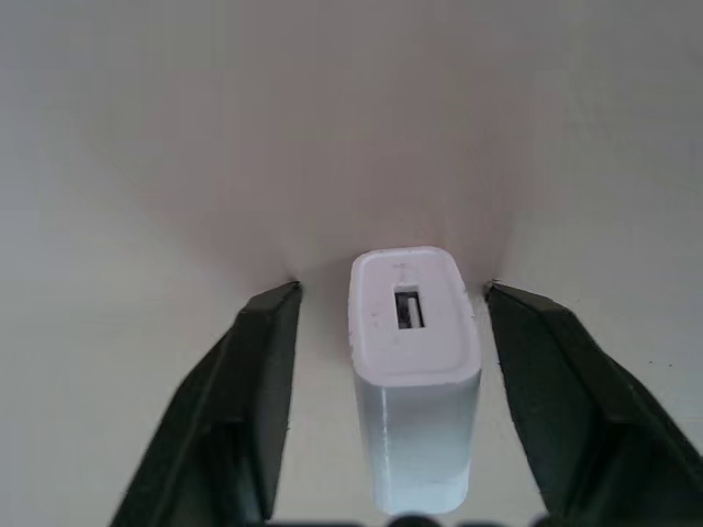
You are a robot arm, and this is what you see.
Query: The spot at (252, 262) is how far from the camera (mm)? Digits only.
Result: 99
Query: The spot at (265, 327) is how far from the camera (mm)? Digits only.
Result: 79
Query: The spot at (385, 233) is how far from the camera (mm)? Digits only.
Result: 96
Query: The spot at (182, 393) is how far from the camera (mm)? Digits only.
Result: 69
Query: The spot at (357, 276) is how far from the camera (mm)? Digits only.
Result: 92
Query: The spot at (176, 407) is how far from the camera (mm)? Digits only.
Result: 67
